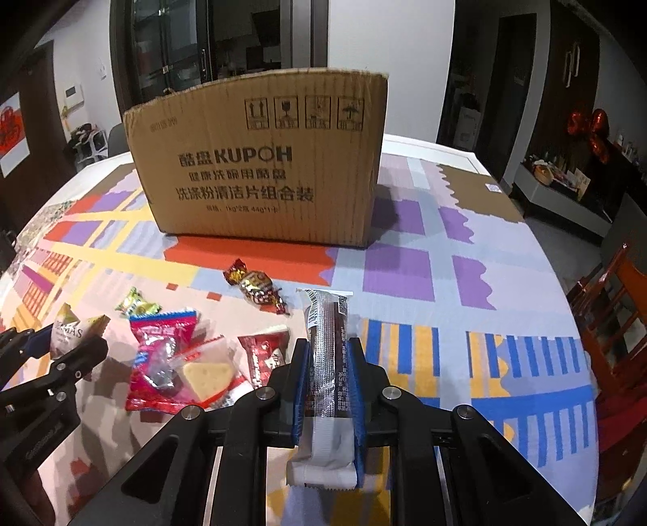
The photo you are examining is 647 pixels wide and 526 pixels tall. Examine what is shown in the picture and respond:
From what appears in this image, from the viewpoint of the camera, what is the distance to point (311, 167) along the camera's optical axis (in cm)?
17.1

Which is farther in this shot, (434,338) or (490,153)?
(490,153)

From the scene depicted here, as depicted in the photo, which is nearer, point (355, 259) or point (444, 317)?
point (444, 317)

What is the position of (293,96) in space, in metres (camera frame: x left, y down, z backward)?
(0.022, -0.119, -0.130)

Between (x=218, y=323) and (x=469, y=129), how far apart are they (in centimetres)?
362.3

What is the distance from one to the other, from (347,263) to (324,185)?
0.073m

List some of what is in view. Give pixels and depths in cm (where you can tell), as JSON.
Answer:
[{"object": "long dark snack bar", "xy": [327, 356], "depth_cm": 10.7}, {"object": "box", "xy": [259, 161], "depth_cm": 17.0}, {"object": "twist candy", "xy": [254, 285], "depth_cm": 18.4}, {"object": "wooden chair", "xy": [618, 307]}, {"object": "red sachet", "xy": [263, 356], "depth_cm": 14.4}, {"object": "white packet", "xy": [67, 331]}]

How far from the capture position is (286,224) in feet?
0.706

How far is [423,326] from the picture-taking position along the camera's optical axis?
0.179m

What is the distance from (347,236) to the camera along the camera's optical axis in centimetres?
21.8

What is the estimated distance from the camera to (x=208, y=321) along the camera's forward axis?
17.9cm

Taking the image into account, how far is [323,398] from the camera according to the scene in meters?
0.096

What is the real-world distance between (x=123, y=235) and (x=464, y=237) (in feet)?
1.438

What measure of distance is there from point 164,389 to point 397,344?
0.162 metres

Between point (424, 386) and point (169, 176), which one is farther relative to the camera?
point (169, 176)

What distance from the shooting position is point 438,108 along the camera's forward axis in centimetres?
95.9

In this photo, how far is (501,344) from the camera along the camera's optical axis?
0.165m

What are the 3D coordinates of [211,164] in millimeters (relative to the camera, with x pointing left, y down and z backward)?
(95, -93, -174)
